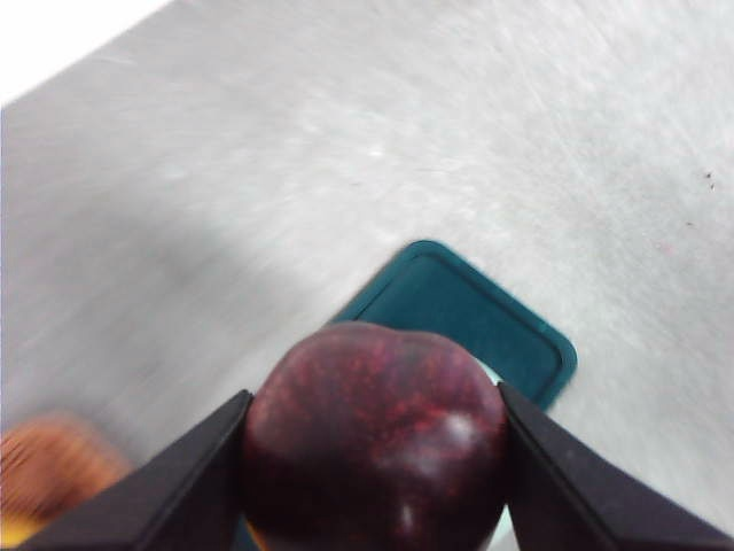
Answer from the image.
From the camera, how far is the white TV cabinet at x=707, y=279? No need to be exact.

I'd need a view that shows the white TV cabinet, and this one doesn't.

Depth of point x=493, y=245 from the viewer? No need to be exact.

About 438 mm.

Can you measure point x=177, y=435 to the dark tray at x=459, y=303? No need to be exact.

About 226 mm.

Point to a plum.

x=377, y=441

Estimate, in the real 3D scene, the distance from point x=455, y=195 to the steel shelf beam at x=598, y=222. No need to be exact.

This photo doesn't show any steel shelf beam.

